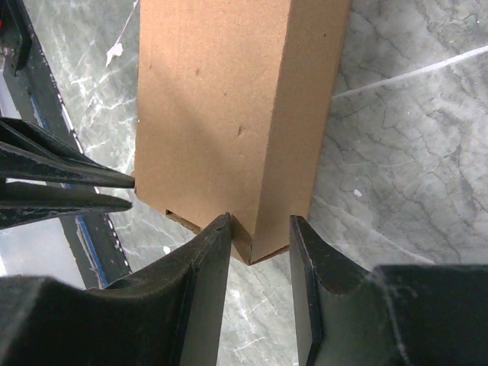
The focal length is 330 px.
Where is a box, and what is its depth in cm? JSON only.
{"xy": [238, 66], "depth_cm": 13.2}
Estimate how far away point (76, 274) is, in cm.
40.9
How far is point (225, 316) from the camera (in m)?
0.243
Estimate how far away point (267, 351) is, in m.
0.221
